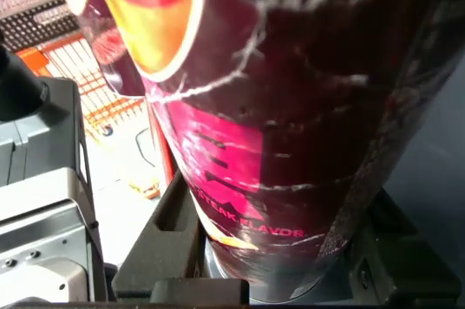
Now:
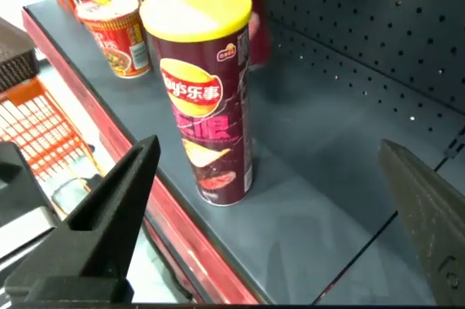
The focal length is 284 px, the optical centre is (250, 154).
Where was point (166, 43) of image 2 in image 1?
out of view
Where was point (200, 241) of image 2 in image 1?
out of view
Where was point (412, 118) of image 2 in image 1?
out of view
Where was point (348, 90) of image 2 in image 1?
out of view
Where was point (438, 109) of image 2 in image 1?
out of view
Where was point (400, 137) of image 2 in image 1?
out of view
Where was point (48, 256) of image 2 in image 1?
on the gripper
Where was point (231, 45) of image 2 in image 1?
out of view
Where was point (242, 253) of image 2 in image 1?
out of view
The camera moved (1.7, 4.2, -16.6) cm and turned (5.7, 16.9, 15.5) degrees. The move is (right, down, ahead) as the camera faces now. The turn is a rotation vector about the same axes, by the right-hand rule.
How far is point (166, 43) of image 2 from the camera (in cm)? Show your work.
Match in image 1: out of view, so can't triangulate
Estimated depth ≈ 17.2 cm
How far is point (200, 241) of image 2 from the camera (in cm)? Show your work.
Match in image 1: out of view, so can't triangulate
Estimated depth ≈ 30.0 cm
